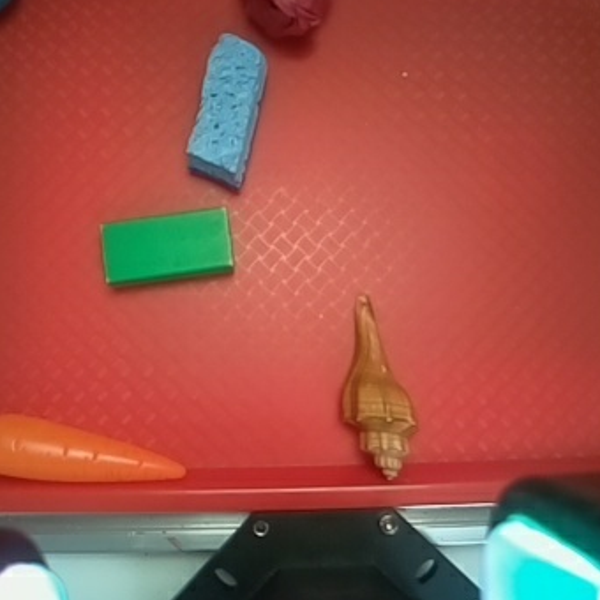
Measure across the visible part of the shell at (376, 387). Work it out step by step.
True size: about 2.8 cm
Edge pixels: (341, 402), (398, 379)
Size in pixels = sqrt((398 - 341)^2 + (402 - 379)^2) = 61 px
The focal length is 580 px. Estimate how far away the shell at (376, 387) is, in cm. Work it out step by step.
Depth = focal length * true size / size in pixels = 580 * 2.8 / 61 = 26.6 cm
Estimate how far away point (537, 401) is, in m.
0.289
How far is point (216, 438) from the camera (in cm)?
28.4
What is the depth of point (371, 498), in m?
0.270
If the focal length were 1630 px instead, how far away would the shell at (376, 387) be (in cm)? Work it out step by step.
Depth = focal length * true size / size in pixels = 1630 * 2.8 / 61 = 74.8 cm
